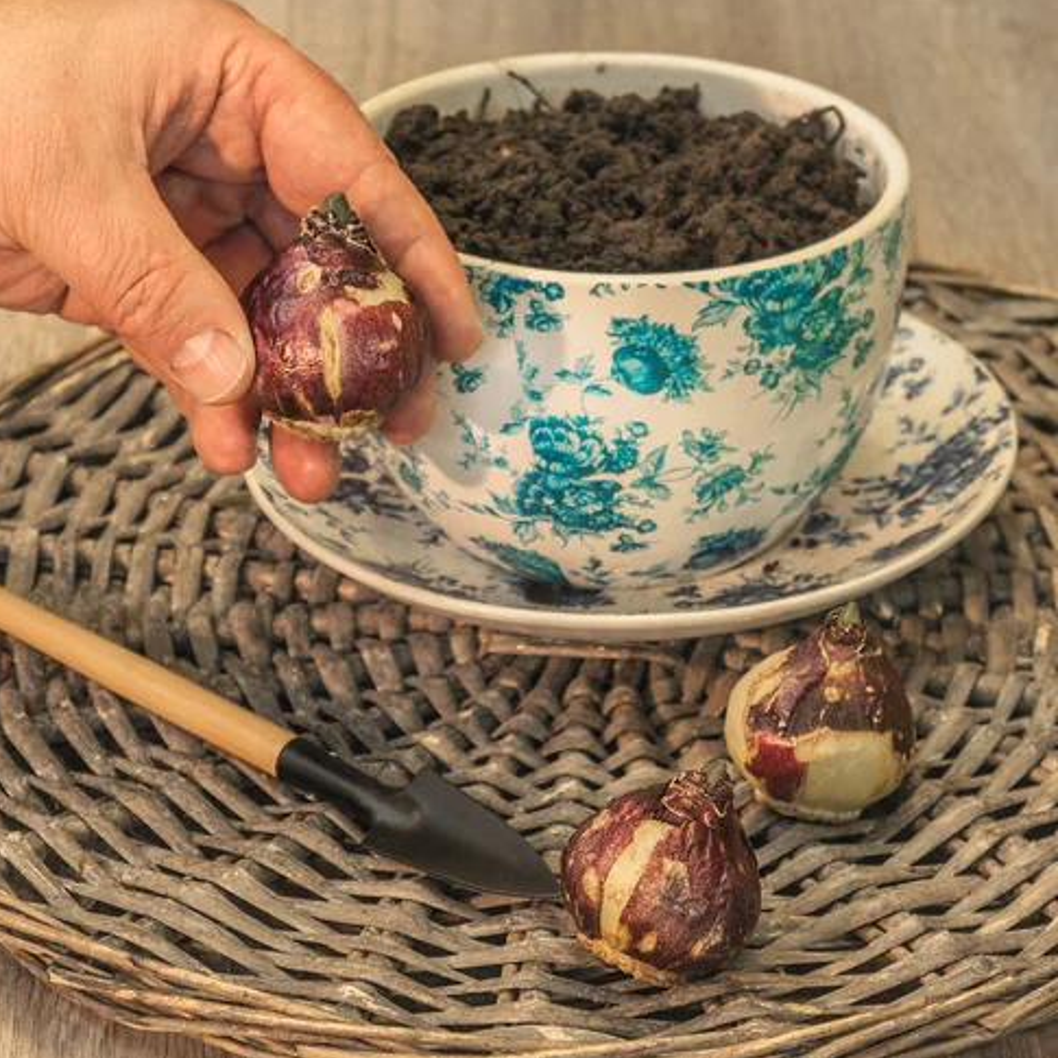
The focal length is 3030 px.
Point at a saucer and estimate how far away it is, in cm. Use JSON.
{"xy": [797, 576], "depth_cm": 83.2}
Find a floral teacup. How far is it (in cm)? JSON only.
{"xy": [657, 365], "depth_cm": 77.6}
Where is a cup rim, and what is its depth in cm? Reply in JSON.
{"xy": [679, 66], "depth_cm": 87.2}
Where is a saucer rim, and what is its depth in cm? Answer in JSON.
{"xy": [677, 620], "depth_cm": 77.6}
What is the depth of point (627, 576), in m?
0.825
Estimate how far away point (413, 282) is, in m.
0.766
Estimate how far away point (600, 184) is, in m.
0.813
